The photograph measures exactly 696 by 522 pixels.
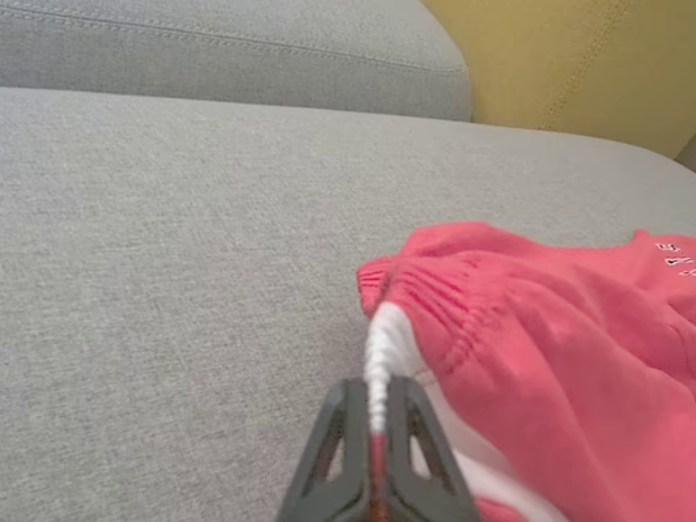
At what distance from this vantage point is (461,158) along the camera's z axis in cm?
42.5

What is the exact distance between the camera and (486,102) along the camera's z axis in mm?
776

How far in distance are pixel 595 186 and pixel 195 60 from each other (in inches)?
12.94

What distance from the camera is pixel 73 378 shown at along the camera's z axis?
19.5 cm

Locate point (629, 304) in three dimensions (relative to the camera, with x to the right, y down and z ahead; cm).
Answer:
(10.6, 1.6, 23.5)

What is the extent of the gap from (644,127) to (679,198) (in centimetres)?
27.8

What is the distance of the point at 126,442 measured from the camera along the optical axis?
18.4cm

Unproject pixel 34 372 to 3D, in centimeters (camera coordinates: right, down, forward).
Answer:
(-9.4, 3.4, 19.2)

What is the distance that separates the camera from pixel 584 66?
2.272ft

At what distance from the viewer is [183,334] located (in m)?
0.221

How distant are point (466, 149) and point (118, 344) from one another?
29.8 centimetres

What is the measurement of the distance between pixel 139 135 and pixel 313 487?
275 millimetres

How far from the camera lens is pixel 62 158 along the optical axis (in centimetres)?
28.3

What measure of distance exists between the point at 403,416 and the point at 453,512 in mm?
19

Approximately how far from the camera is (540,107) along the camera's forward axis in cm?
72.9

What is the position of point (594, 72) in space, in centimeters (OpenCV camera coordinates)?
(26.3, -19.9, 69.5)

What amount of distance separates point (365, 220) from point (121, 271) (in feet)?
0.403

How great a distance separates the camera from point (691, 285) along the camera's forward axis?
309 millimetres
